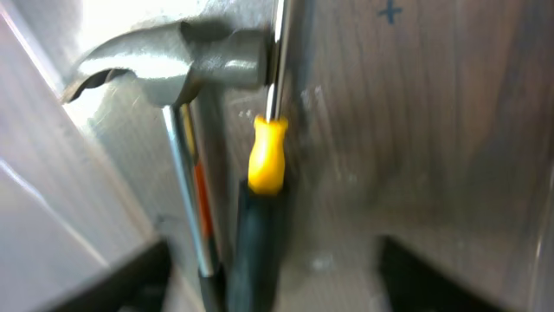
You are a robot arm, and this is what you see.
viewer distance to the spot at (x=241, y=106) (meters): 0.098
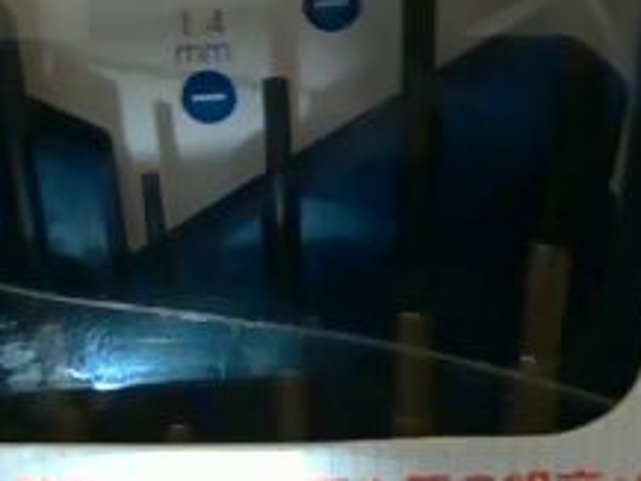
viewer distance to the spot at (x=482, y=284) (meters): 0.072
